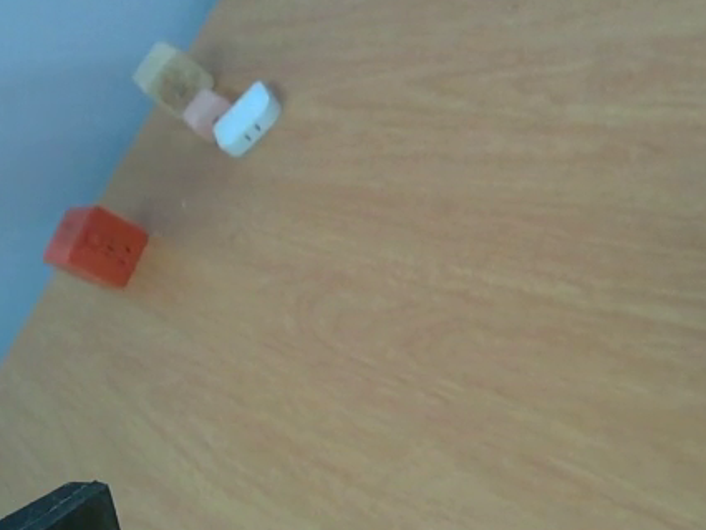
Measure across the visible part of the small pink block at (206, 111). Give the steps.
Real span ≈ 3.9 cm
Edge pixels: (195, 131), (216, 95)
Span in pixels = √((216 - 195)² + (131 - 95)²) = 42 px
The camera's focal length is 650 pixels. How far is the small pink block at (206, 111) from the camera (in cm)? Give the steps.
Distance = focal length × real span / span in pixels = 650 × 3.9 / 42 = 60.4 cm
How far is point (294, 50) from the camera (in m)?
0.619
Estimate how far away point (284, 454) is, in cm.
39.4
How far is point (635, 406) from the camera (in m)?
0.282
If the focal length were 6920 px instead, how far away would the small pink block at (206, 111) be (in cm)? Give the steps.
Distance = focal length × real span / span in pixels = 6920 × 3.9 / 42 = 642.6 cm
